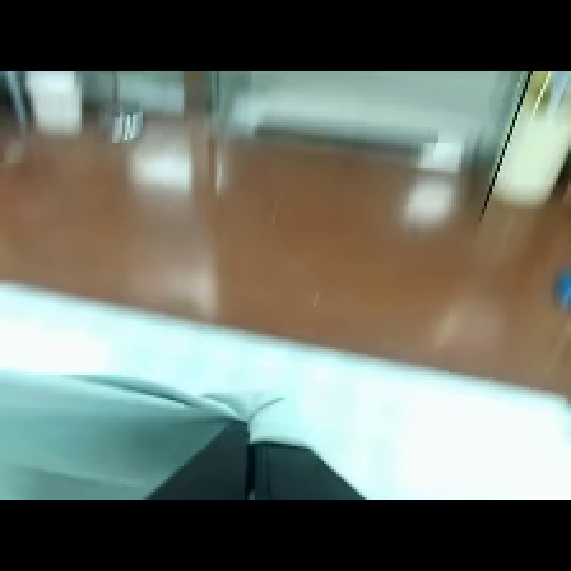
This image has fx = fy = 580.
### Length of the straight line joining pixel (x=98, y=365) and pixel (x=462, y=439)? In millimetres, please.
Roughly 545 mm.

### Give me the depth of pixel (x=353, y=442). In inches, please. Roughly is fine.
About 31 in from the camera.

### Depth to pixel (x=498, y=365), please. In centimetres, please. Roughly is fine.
It's about 93 cm away.

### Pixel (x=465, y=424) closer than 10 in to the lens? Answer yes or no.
No

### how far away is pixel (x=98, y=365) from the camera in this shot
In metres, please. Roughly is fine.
Roughly 0.90 m.

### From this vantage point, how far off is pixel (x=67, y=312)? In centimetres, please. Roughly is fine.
Close to 99 cm.

